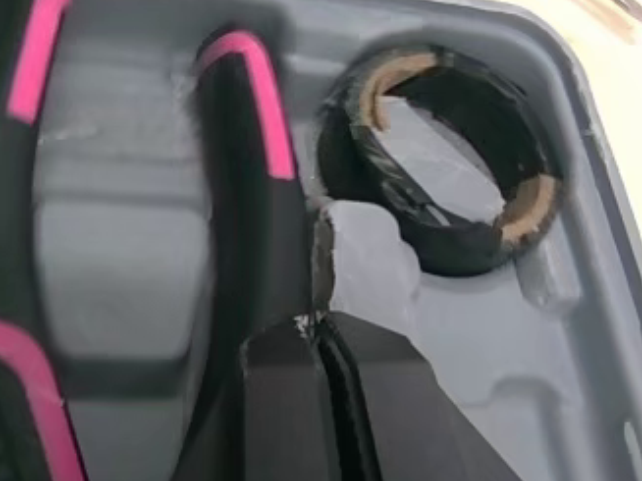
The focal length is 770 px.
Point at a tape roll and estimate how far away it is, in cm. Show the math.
Position in the image: (438, 167)
Opposite edges: (345, 76), (540, 234)
Size in the image = sqrt((540 - 345)^2 + (234 - 76)^2) = 251 px
True size ≈ 4.5 cm
Depth = focal length * true size / size in the image = 770 * 4.5 / 251 = 13.8 cm
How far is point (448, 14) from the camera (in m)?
0.147
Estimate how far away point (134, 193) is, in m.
0.129
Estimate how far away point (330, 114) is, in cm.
13.8
